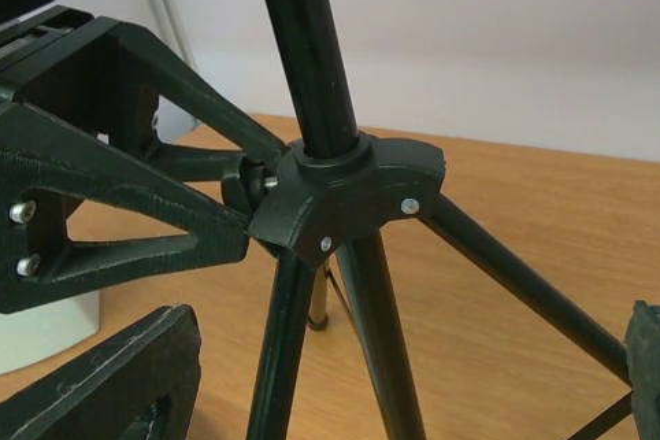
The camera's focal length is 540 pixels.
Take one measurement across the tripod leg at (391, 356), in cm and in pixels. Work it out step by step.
Physical size ~ 1.6 cm
Edges: (367, 362), (405, 353)
Apparent size = sqrt((405 - 367)**2 + (362 - 353)**2) = 39 px
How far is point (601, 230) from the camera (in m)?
0.531
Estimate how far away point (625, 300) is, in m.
0.450
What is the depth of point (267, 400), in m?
0.171
